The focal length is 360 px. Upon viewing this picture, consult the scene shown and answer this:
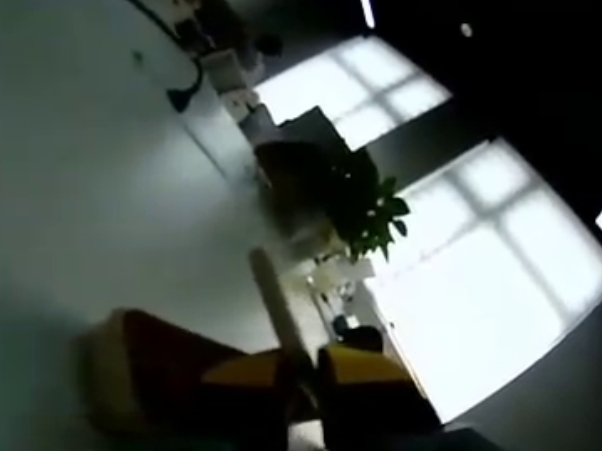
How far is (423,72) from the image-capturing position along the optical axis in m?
3.461

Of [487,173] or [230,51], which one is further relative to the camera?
[487,173]

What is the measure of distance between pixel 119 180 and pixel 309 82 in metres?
4.063

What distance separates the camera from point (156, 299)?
189 millimetres

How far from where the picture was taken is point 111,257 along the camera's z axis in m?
0.164

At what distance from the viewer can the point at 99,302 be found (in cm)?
13.8

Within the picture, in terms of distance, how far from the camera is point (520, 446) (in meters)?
1.647

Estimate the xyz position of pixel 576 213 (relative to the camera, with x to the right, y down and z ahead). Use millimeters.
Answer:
(2226, -31, 2203)

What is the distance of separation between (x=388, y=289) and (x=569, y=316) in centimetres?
142.1

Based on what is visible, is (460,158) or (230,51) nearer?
(230,51)

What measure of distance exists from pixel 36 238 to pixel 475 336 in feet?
8.286

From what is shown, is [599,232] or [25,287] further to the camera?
[599,232]

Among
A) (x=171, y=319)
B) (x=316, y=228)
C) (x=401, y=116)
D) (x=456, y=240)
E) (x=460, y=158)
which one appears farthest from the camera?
(x=401, y=116)

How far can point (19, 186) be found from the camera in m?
0.113

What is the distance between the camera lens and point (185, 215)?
0.305 metres

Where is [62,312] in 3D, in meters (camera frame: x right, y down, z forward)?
(-0.092, 0.036, 0.111)

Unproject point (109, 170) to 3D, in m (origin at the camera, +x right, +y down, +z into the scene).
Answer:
(-0.126, -0.034, 0.204)

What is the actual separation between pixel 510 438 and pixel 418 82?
11.298 feet

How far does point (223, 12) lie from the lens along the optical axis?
2798mm

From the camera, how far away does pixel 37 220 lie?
0.118 meters

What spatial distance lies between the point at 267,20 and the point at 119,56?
508.1 cm

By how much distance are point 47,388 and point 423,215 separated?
2.833 m

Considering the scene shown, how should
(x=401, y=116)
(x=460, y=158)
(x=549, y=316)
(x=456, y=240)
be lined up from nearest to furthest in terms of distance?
(x=549, y=316) → (x=456, y=240) → (x=460, y=158) → (x=401, y=116)
